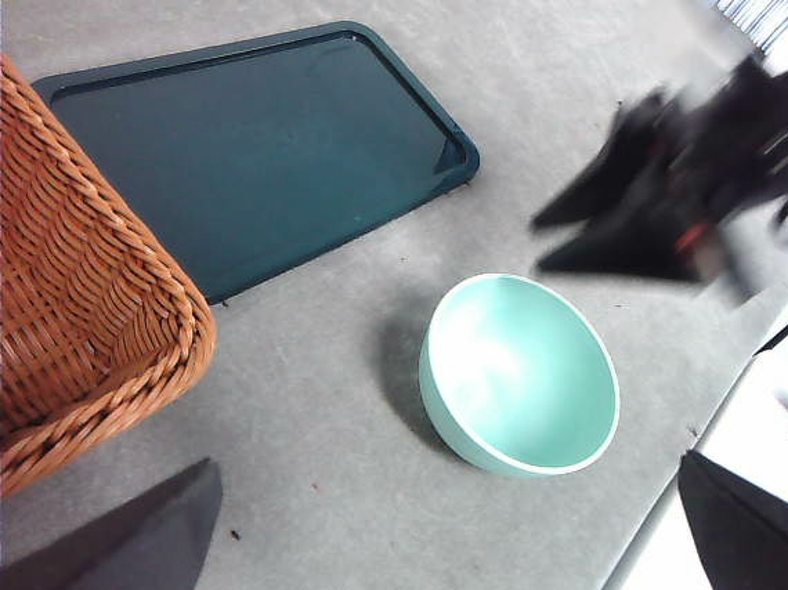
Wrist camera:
gripper move toward the dark tray at pixel column 263, row 151:
Left by 12.2 cm, up by 3.2 cm, forward by 31.1 cm
which closer to hand, the bowl at pixel column 517, row 379 or the basket at pixel column 108, row 328:
The basket
